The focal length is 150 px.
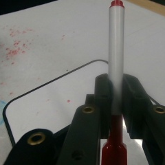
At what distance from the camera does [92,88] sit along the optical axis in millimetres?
205

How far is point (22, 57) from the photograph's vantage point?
0.28 m

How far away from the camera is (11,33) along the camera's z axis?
33.7 centimetres

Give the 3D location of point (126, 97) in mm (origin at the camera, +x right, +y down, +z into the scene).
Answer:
(26, 9, 86)

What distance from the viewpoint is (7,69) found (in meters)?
0.26

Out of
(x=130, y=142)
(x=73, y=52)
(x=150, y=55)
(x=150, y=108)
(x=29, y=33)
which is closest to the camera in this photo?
(x=150, y=108)

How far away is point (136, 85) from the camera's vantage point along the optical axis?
0.08 metres

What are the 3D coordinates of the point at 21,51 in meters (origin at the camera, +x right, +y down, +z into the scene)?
(-0.109, -0.057, 0.289)

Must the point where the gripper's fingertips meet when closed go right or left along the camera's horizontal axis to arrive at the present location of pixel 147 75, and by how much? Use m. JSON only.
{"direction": "right", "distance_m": 0.073}

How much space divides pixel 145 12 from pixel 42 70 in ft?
0.94

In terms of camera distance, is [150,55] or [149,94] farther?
[150,55]

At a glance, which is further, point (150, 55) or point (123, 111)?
point (150, 55)

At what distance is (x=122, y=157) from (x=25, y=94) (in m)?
0.16

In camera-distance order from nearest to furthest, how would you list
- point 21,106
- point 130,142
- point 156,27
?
point 130,142
point 21,106
point 156,27

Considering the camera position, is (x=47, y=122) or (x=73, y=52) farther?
(x=73, y=52)

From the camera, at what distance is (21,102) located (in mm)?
205

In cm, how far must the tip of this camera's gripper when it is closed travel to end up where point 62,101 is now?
10.1

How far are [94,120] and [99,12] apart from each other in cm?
36.4

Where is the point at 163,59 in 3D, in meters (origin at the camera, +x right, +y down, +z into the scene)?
(0.135, -0.038, 0.232)

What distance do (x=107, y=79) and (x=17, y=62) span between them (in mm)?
215

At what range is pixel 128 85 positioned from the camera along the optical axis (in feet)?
0.28

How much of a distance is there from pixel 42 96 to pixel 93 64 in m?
0.09

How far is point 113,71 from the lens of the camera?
0.308 ft

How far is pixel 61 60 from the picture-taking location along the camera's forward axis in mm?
259

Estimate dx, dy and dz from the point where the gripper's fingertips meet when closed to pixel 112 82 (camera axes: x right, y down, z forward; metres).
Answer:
(-0.004, -0.007, -0.015)

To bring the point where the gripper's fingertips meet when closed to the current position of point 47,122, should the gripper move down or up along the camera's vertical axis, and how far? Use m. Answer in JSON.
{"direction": "down", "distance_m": 0.039}
